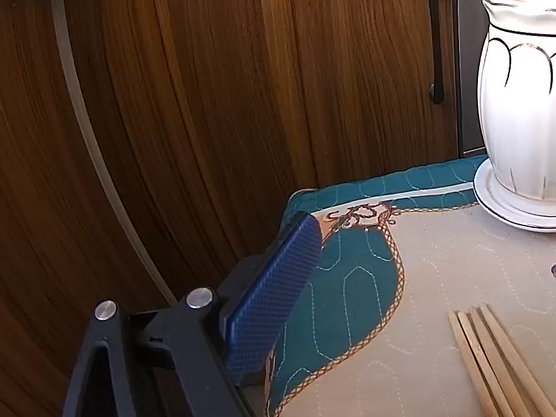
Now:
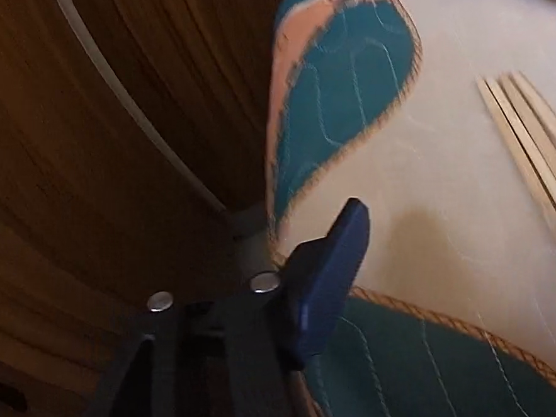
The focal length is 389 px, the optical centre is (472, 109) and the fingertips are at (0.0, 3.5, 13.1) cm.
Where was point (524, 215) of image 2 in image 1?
out of view
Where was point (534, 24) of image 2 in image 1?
[506, 257]
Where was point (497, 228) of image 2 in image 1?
out of view
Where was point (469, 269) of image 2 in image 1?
out of view
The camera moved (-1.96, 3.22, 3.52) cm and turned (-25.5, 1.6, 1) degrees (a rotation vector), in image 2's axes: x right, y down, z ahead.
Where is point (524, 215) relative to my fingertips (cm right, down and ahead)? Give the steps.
Match in image 1: out of view, so can't triangulate
Estimated depth ≈ 13.9 cm
Right of the camera = (x - centre x) · depth / focal length = (524 - 472) · 13.9 / 389 = 1.9 cm
Down from the camera = (y - centre y) · depth / focal length = (215 - 109) · 13.9 / 389 = 3.8 cm
From the fingertips = (right, down, depth) - fingertips = (1.9, 3.8, 13.9) - (0.0, 3.5, 13.1) = (1.9, 0.3, 0.8) cm
Between the fingers? maybe
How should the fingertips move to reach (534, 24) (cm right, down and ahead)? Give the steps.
Match in image 1: (506, 257)
Lens distortion: too large to triangulate
Estimated depth ≈ 21.5 cm
Right of the camera = (x - centre x) · depth / focal length = (534 - 472) · 21.5 / 389 = 3.4 cm
Down from the camera = (y - centre y) · depth / focal length = (24 - 109) · 21.5 / 389 = -4.7 cm
From the fingertips = (right, down, depth) - fingertips = (3.4, -4.7, 21.5) - (0.0, 3.5, 13.1) = (3.4, -8.2, 8.4) cm
Between the fingers? no
